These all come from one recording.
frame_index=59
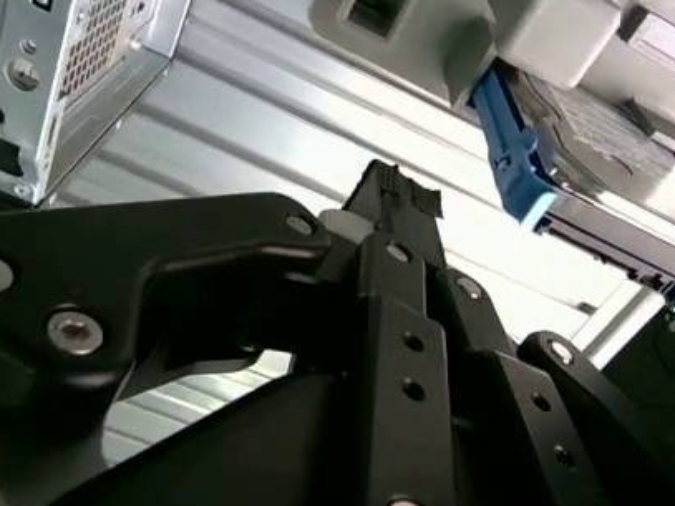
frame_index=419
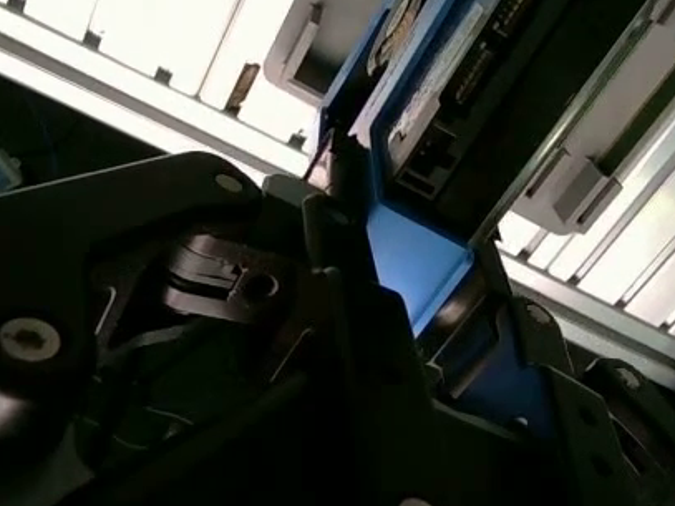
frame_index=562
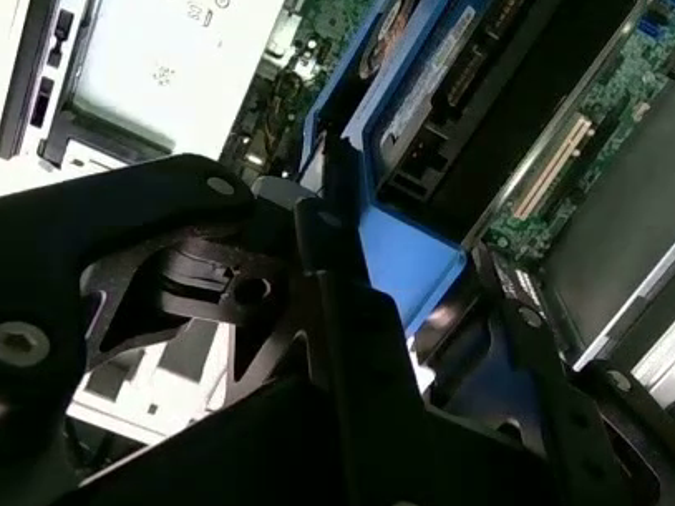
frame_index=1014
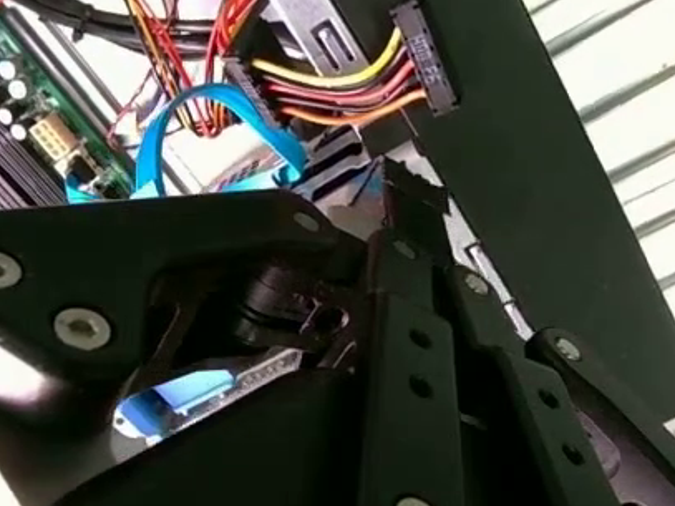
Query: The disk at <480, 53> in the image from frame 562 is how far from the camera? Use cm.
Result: 12.4 centimetres
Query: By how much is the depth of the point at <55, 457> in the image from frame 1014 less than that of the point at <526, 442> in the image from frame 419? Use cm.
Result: 2.1 centimetres
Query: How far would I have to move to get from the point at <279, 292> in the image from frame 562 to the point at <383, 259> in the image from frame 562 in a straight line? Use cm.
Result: 3.1 centimetres
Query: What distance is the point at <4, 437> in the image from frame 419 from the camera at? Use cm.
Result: 6.4 centimetres
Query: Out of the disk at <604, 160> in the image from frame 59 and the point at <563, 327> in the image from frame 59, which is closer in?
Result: the disk at <604, 160> in the image from frame 59
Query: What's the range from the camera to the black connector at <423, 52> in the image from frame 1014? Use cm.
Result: 13.7 centimetres
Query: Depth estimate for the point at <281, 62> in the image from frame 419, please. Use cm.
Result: 34.2 centimetres
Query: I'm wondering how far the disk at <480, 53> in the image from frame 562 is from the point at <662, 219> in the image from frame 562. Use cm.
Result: 28.8 centimetres
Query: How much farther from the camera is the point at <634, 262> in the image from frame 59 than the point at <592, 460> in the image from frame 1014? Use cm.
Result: 14.3 centimetres
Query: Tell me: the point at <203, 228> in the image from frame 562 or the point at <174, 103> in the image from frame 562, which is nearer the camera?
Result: the point at <203, 228> in the image from frame 562
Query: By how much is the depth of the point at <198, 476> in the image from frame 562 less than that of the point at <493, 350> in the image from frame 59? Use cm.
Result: 3.6 centimetres
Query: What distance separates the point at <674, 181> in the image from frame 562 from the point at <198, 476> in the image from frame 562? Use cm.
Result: 37.9 centimetres
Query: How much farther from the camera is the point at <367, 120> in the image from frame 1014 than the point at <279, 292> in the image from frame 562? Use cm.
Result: 5.6 centimetres
